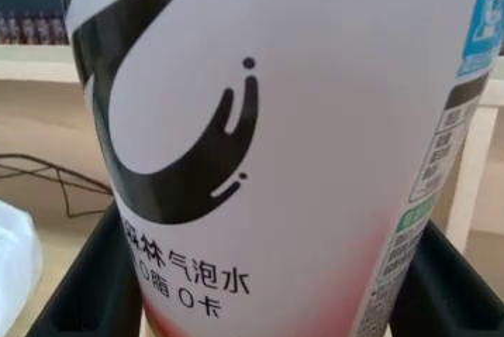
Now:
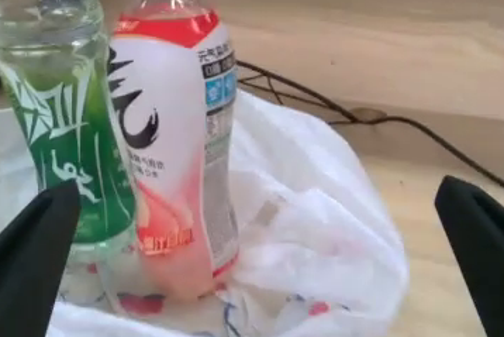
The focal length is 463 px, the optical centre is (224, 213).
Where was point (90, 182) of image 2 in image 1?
out of view
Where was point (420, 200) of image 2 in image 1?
hidden
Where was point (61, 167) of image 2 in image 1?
out of view
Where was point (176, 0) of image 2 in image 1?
out of view
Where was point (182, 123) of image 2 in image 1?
out of view
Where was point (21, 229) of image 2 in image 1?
on the gripper
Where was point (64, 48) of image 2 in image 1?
out of view
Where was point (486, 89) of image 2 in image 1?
hidden
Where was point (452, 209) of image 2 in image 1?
on the gripper
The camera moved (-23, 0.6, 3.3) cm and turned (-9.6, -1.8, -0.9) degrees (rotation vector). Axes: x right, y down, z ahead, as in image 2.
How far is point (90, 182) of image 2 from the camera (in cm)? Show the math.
Same point in image 1: out of view, so can't triangulate
Depth ~ 29.2 cm
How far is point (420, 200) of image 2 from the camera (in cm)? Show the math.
Same point in image 1: hidden, so can't triangulate
Depth ~ 37.5 cm
